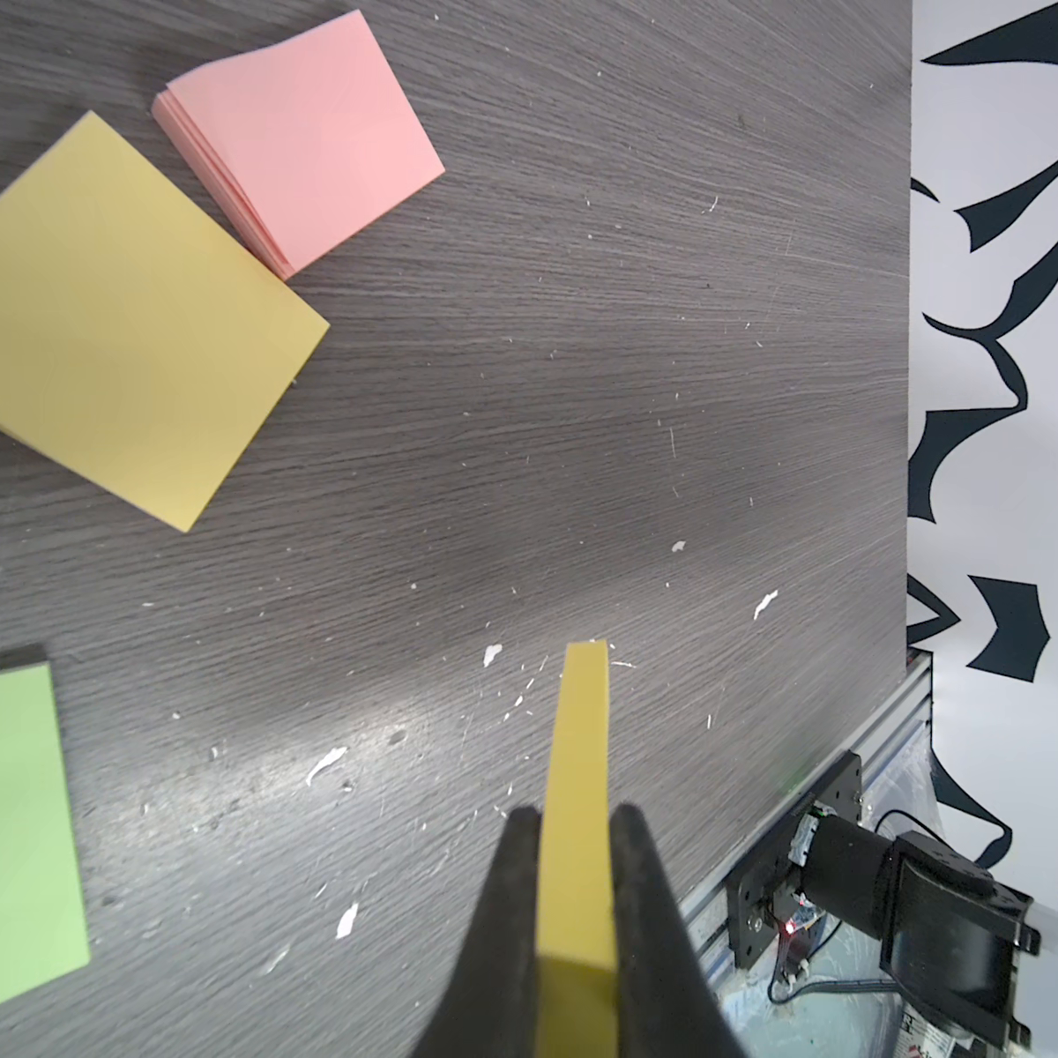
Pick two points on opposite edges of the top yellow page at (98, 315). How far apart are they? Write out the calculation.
True span ≈ 7.4 cm
Edge pixels: (15, 436), (182, 195)
Apparent span = √((182 − 15)² + (436 − 195)²) = 293 px
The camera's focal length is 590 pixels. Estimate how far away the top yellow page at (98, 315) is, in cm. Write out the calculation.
Depth = focal length × true span ÷ apparent span = 590 × 7.4 ÷ 293 = 14.9 cm
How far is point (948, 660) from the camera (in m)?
0.668
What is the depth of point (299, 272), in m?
0.196
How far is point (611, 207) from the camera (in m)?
0.290
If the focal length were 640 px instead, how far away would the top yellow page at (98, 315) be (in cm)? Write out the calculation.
Depth = focal length × true span ÷ apparent span = 640 × 7.4 ÷ 293 = 16.2 cm
